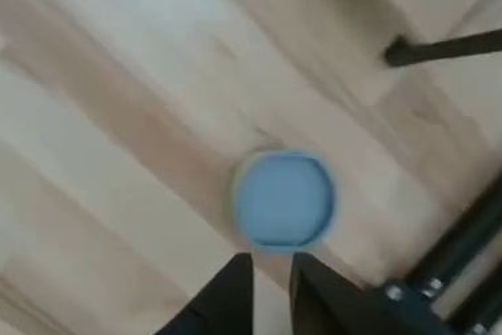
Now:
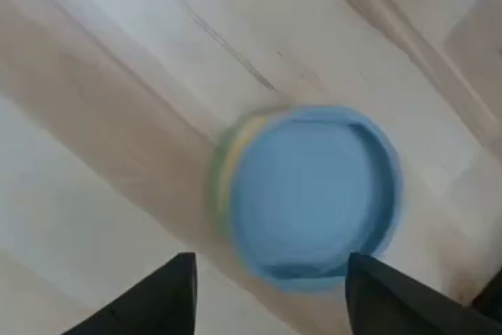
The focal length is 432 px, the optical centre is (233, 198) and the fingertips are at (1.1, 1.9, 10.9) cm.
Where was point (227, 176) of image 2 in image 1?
[236, 186]
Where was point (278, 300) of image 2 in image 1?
[261, 257]
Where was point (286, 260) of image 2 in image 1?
[267, 234]
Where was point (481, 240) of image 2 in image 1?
[406, 231]
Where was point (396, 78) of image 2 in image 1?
[342, 127]
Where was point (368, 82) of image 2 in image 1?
[324, 130]
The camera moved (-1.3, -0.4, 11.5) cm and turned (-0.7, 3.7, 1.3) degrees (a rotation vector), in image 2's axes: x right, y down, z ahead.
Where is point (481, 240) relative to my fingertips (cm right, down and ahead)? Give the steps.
In image 1: (406, 231)
Lens distortion: small
Corrected for the turn = (406, 231) rotated by (0.7, -3.7, -1.3) degrees = (375, 221)
Shift in x = 375 − 481 = -106 px
Pixels from centre = 375 − 233 = 142 px
Depth = (focal length × move right − pixels from centre × move ahead) / shift = (432 × (-1.3) − 142 × 11.5) / (-106) = (-561.6 − 1633) / (-106) = -2194.6 / (-106) = 20.7 cm
Right of the camera = (x − centre x) × depth / focal length = (481 − 233) × 20.7 / 432 = 11.9 cm
Down from the camera = (y − centre y) × depth / focal length = (240 − 198) × 20.7 / 432 = 2.0 cm
From the fingertips = (right, down, depth) − fingertips = (11.9, 2.0, 20.7) − (1.1, 1.9, 10.9) = (10.8, 0.1, 9.8) cm
Would the fingertips close on that exact spot? no
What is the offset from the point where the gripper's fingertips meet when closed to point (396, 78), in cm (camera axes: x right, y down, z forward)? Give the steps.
In image 1: (342, 127)
Lens distortion: small
Corrected for the turn = (342, 127) rotated by (0.7, -3.7, -1.3) degrees = (311, 120)
Shift in x = 311 − 396 = -85 px
Pixels from centre = 311 − 233 = 78 px
Depth = (focal length × move right − pixels from centre × move ahead) / shift = (432 × (-1.3) − 78 × 11.5) / (-85) = (-561.6 − 897) / (-85) = -1458.6 / (-85) = 17.2 cm
Right of the camera = (x − centre x) × depth / focal length = (396 − 233) × 17.2 / 432 = 6.5 cm
Down from the camera = (y − centre y) × depth / focal length = (78 − 198) × 17.2 / 432 = -4.8 cm
From the fingertips = (right, down, depth) − fingertips = (6.5, -4.8, 17.2) − (1.1, 1.9, 10.9) = (5.4, -6.7, 6.3) cm
Would the fingertips close on that exact spot? no
